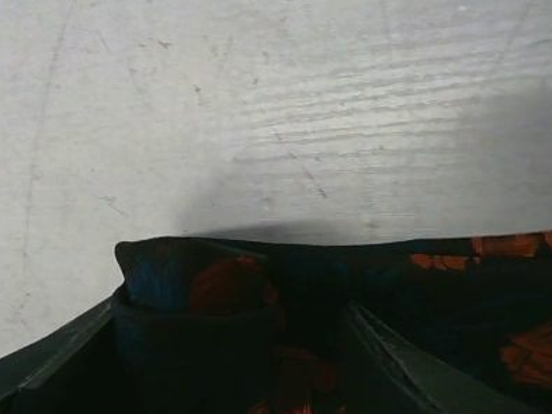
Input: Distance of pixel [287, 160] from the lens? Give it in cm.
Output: Maybe 15.6 centimeters.
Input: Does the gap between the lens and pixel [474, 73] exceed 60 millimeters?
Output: yep
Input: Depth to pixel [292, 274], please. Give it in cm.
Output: 15.1 centimeters.
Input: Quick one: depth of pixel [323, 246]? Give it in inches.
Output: Close to 6.1 inches.
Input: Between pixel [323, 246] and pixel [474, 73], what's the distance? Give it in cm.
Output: Just about 5.8 centimeters.
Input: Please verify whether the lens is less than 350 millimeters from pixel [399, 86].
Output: yep
